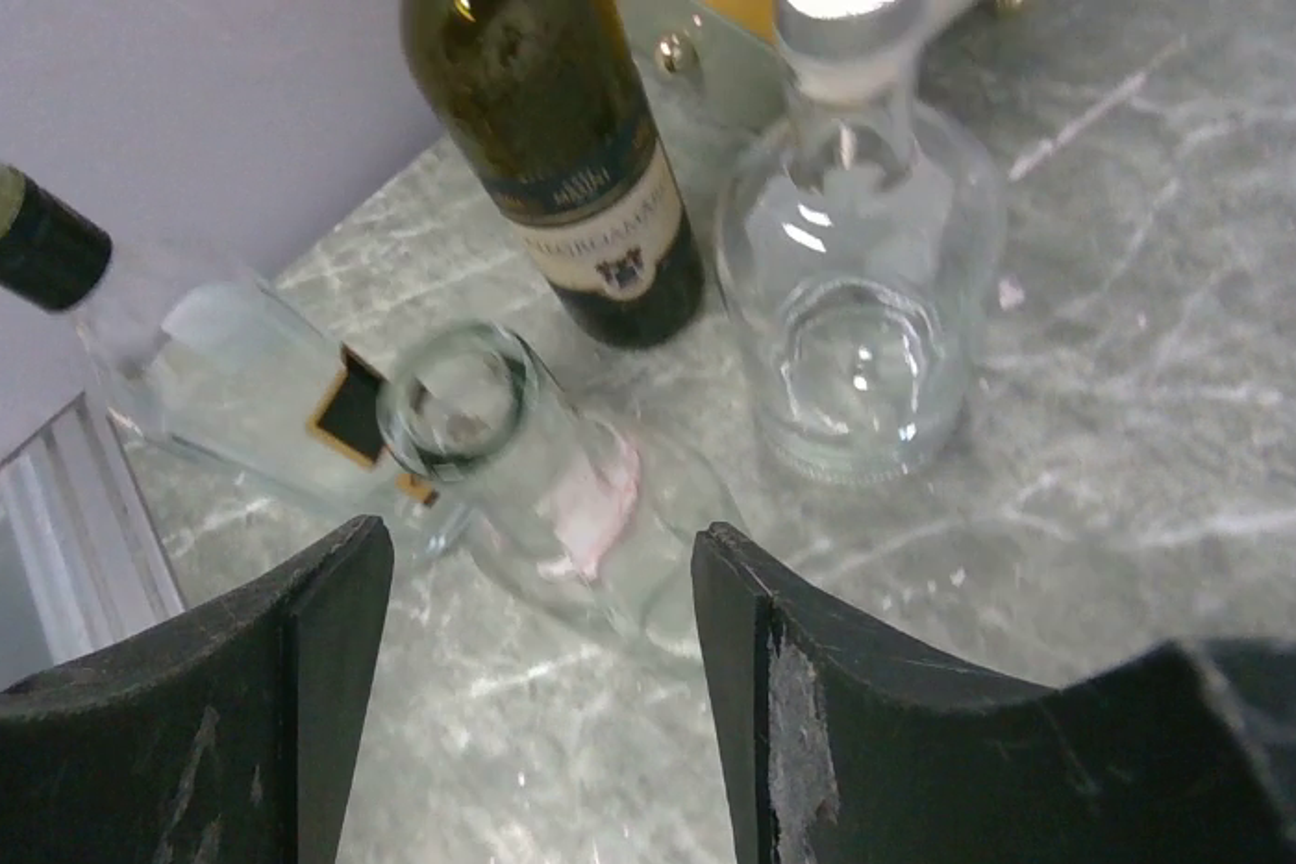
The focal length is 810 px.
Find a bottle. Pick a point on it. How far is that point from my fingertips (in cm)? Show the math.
Where the fingertips would meet: at (540, 541), depth: about 14.9 cm
Bottle: at (521, 63), depth: about 25.7 cm
Ahead = object depth - fingertip depth = 25.7 - 14.9 = 10.8 cm
Right of the fingertips: about -1.1 cm
Down from the fingertips: about -14.0 cm
Total distance = sqrt(ahead^2 + right^2 + down^2) = sqrt(10.8^2 + (-1.1)^2 + (-14.0)^2) = 17.7 cm
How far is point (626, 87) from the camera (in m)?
0.29
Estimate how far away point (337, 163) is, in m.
0.52
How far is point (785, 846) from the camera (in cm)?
8.5
